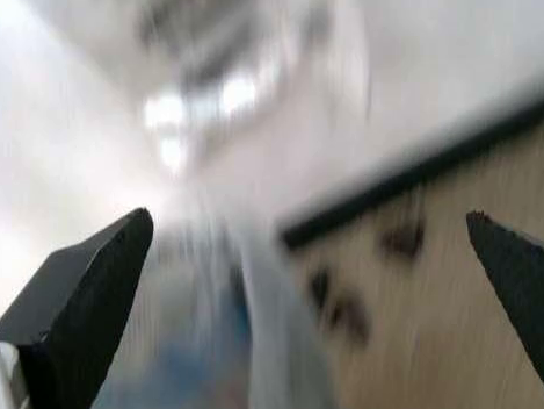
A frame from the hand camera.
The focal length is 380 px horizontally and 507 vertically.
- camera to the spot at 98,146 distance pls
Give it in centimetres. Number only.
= 46.4
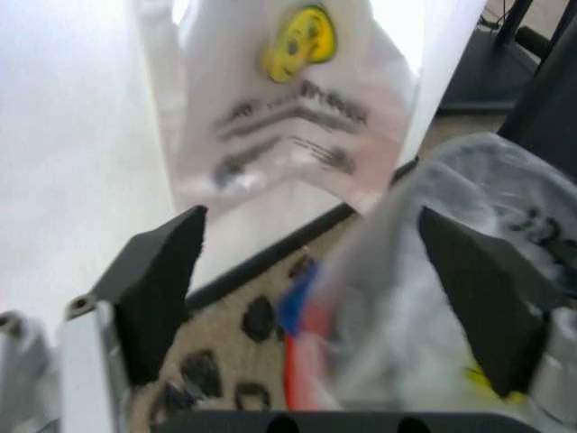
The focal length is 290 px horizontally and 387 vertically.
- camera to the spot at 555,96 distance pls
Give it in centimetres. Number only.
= 62.8
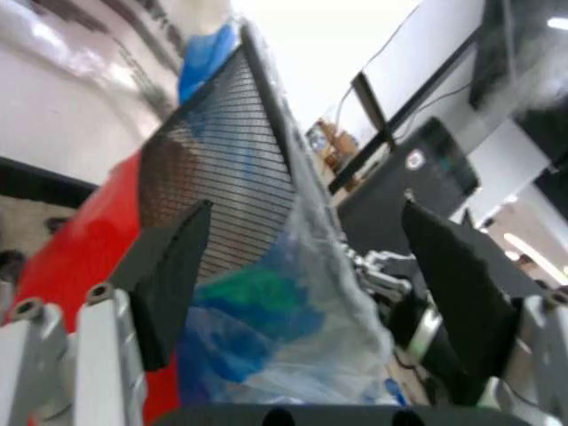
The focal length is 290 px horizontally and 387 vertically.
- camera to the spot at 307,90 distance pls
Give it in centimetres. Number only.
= 64.8
